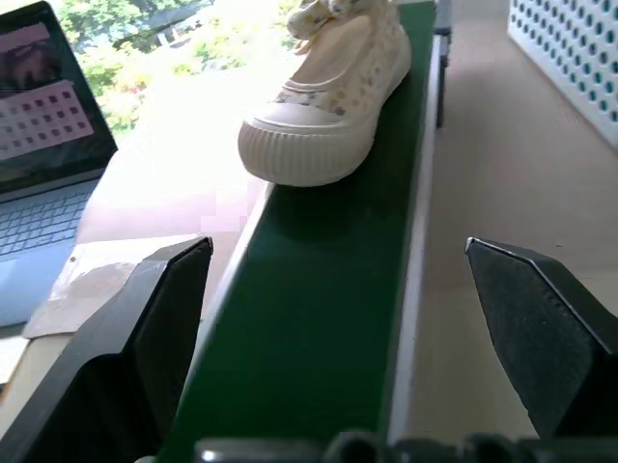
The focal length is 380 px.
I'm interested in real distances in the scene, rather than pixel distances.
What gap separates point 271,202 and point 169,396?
13.6 cm

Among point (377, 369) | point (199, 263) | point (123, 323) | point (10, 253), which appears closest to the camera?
point (123, 323)

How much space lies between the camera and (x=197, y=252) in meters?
0.091

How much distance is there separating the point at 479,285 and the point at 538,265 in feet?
0.072

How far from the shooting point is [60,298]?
241 mm

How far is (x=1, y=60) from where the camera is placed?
1.225 feet

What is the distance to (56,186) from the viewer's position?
1.428 feet

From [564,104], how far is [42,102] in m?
0.497

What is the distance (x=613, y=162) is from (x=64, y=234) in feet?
1.542

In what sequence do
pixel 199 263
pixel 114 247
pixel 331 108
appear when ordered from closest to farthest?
pixel 199 263, pixel 331 108, pixel 114 247

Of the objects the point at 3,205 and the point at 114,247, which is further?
the point at 3,205

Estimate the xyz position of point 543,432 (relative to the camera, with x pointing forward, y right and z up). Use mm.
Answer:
(70, 44, -38)

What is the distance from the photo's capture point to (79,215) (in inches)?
15.09

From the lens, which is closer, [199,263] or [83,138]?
[199,263]

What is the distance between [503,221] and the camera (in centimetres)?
24.7

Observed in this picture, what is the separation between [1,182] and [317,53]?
17.23 inches

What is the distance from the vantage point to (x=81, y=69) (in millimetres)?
378

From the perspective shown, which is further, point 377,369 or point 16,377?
point 16,377

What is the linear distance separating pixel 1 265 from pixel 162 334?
403 millimetres

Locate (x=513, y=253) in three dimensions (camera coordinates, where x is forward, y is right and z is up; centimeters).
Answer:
(7.9, 4.3, -0.4)

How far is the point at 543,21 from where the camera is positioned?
32.6cm

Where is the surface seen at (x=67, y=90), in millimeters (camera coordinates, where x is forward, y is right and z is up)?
(383, -247, 146)

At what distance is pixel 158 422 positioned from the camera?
6.7 centimetres
